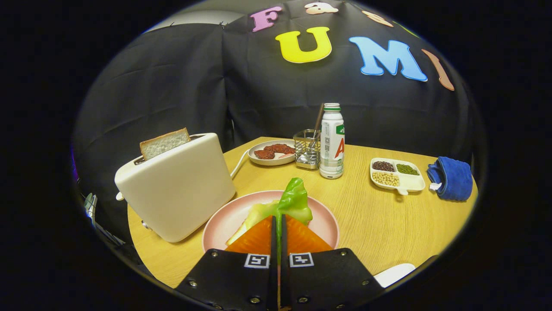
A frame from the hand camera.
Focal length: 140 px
### depth from camera for the pink plate at x=224, y=220
Approx. 22.4 centimetres.

### Work out how far the white bottle at x=331, y=142 is from the camera's viewpoint.
Approx. 30.9 centimetres.

### In this picture, how far from the camera is pixel x=285, y=225?
Approx. 11.3 centimetres.

